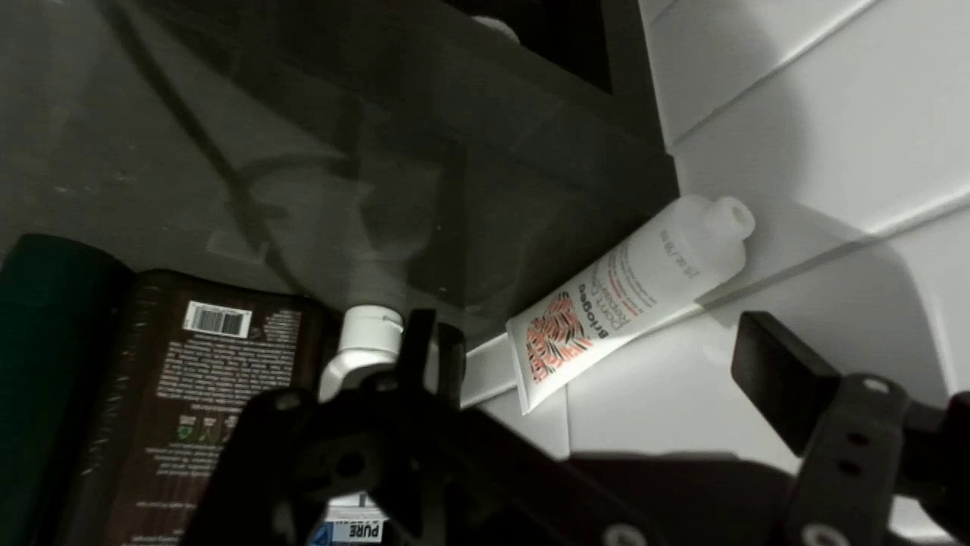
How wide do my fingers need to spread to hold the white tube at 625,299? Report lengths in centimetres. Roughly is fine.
3 cm or so.

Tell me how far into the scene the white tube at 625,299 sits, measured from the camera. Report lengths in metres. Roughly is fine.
It's 0.19 m away.

